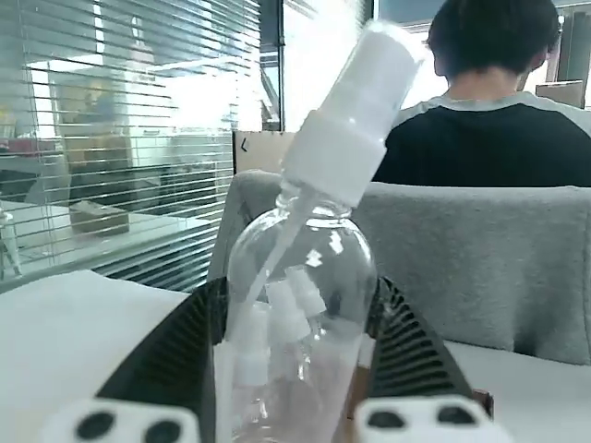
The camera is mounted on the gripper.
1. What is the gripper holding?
It is holding a clear spray bottle with a white top.
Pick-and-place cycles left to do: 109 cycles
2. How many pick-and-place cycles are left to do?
There are 109 cycles left to do.
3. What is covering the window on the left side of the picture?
Horizontal blinds are covering it.
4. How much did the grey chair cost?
I can't tell the chair's price from the photo.
5. Compared with the bottle located at (x=300, y=296), is pixel (x=444, y=317) farther from the camera?
Yes.
